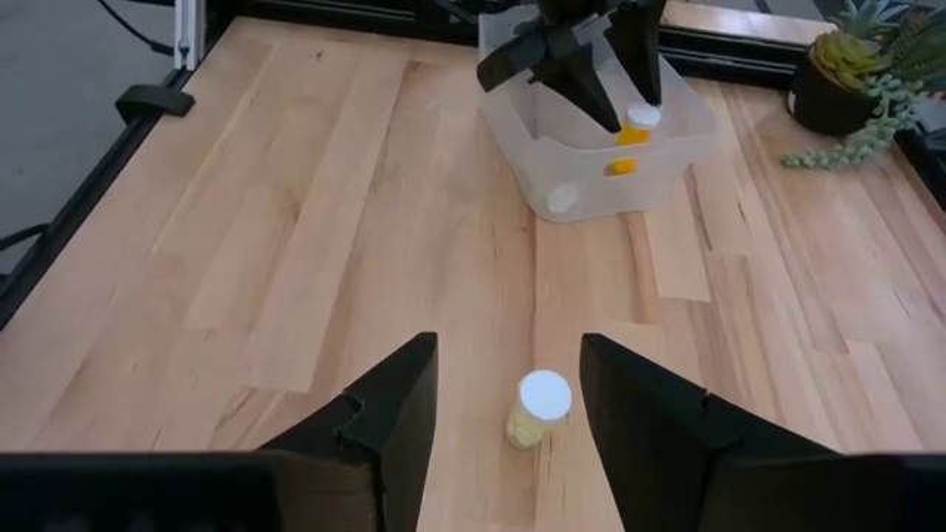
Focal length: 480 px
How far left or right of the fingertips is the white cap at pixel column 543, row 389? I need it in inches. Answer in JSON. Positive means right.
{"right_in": 1.0}

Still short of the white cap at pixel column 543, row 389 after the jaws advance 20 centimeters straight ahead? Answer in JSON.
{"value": false}

